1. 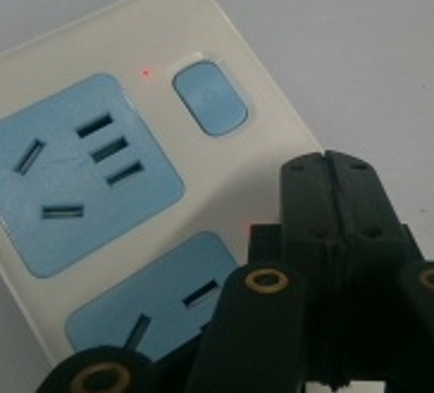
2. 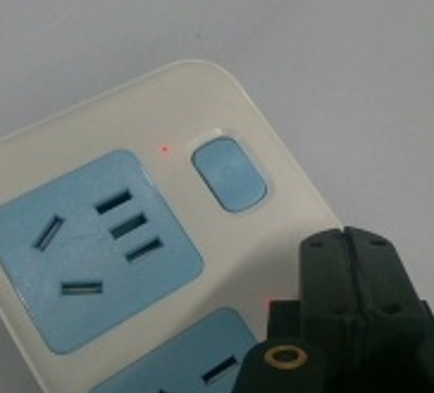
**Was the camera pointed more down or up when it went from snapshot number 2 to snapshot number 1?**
down

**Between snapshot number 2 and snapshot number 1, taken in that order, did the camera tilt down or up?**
down

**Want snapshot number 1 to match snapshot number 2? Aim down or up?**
up

